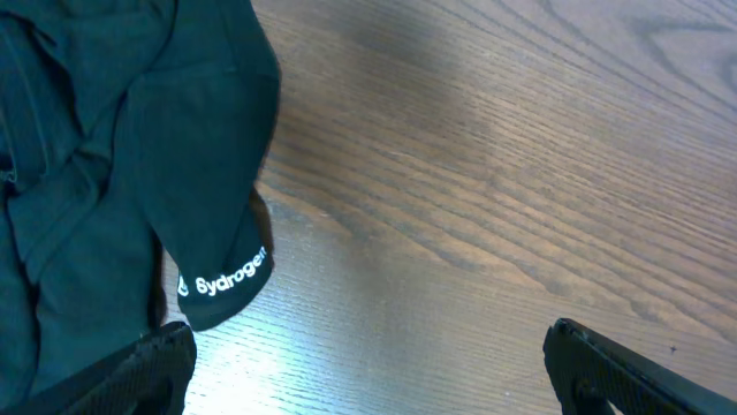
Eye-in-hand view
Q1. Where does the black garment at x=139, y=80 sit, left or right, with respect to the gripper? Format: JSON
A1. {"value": "left"}

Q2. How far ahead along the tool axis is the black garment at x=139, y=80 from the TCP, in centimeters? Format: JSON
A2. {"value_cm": 17.8}

